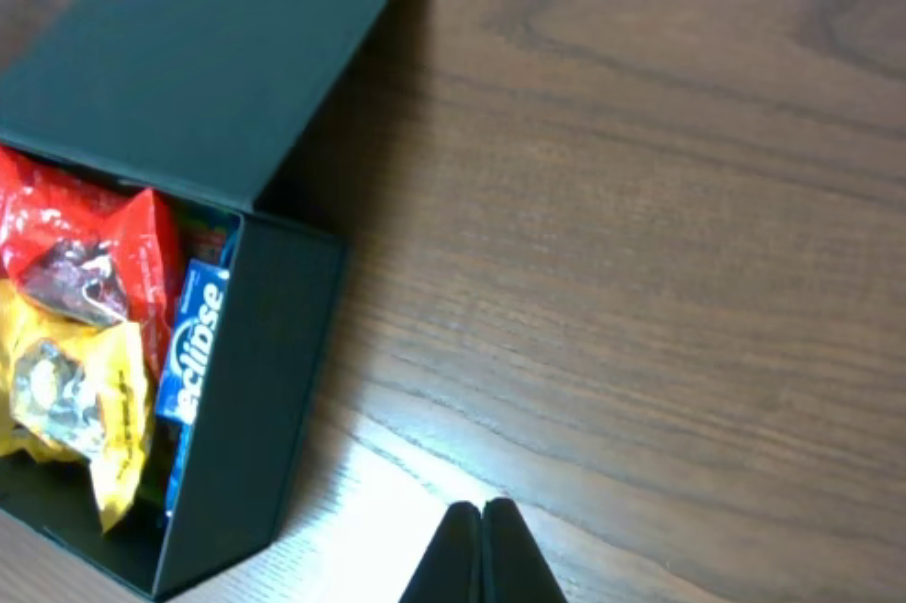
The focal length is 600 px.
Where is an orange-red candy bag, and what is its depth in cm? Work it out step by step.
Location: (81, 241)
Opposite edges: (26, 294), (89, 184)
Apparent size = √((89 - 26)² + (294 - 184)²) = 127 px
Physical size ≈ 6.6 cm
Depth = focal length × physical size / apparent size = 600 × 6.6 / 127 = 31.2 cm
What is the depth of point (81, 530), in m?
0.300
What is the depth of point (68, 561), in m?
0.397
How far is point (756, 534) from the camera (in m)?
0.252
